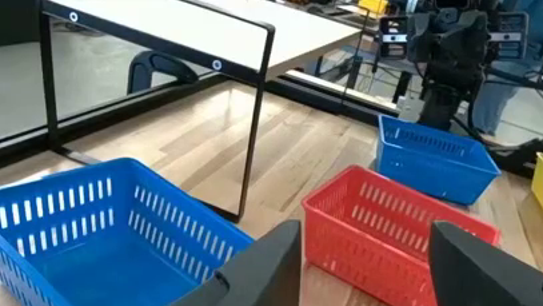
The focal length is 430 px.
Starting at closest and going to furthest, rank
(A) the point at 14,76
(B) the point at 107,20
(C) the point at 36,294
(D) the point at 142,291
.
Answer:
(C) the point at 36,294, (D) the point at 142,291, (B) the point at 107,20, (A) the point at 14,76

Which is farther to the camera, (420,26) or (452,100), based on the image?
(452,100)

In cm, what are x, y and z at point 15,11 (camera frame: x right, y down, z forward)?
(-168.5, -93.9, 316.5)

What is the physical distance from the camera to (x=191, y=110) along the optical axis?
0.623 m

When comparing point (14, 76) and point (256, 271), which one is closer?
point (256, 271)

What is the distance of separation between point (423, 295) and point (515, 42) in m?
0.368

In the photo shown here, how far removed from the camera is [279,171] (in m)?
0.515

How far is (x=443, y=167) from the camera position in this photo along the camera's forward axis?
1.655ft

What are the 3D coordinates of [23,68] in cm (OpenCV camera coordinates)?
(-154.5, -52.6, 297.8)

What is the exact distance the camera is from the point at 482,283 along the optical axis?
0.072m

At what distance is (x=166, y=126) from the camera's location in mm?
561

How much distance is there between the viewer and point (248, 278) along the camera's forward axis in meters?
0.074

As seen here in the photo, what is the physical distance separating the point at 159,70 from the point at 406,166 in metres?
0.384

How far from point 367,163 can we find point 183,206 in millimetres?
331

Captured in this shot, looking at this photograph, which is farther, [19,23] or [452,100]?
[19,23]

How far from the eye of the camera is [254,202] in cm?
44.2

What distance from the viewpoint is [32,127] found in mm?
453

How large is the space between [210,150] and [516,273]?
1.539 feet

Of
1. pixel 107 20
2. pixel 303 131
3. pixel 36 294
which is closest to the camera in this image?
pixel 36 294

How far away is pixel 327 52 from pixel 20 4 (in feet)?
10.830

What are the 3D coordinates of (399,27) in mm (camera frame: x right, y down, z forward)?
(177, -173, 582)

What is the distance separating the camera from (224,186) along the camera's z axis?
0.458m
